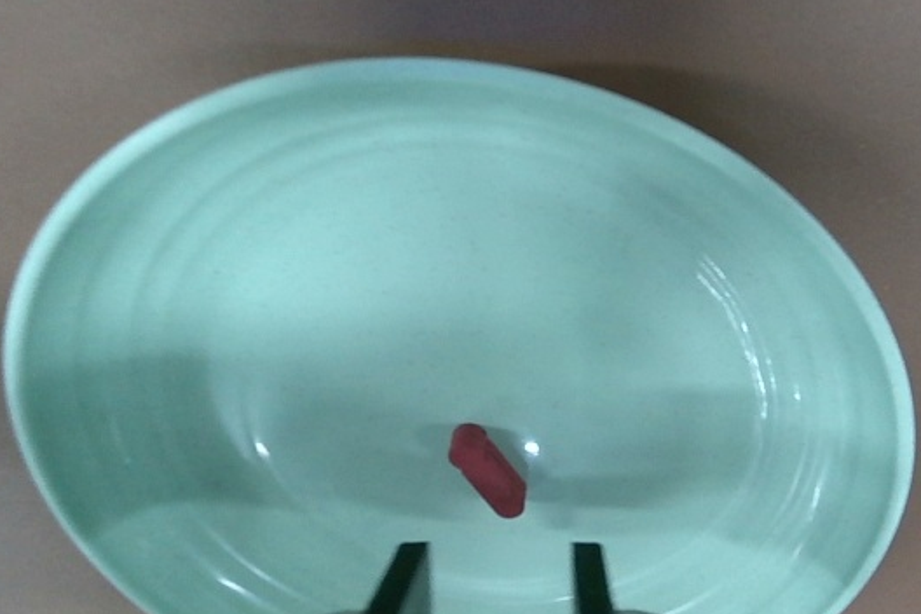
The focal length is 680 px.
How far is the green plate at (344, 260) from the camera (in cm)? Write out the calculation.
Actual size ≈ 18.6 cm
Edge pixels: (41, 231), (885, 549)
Size in pixels = √((885 - 41)² + (549 - 231)²) = 902 px
Distance = focal length × actual size / size in pixels = 680 × 18.6 / 902 = 14.0 cm
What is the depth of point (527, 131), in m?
0.118
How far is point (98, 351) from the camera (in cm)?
14.5
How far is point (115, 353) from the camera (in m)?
0.147
